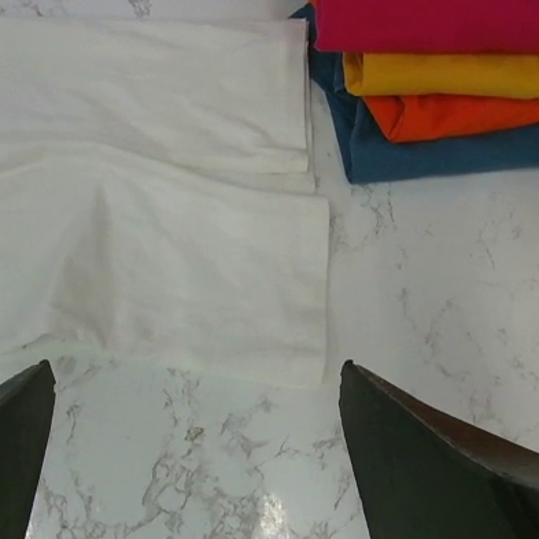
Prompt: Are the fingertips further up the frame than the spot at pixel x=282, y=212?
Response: no

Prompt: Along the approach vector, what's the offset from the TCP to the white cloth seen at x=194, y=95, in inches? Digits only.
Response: 12.2

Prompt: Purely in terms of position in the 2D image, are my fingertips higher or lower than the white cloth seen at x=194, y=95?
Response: lower

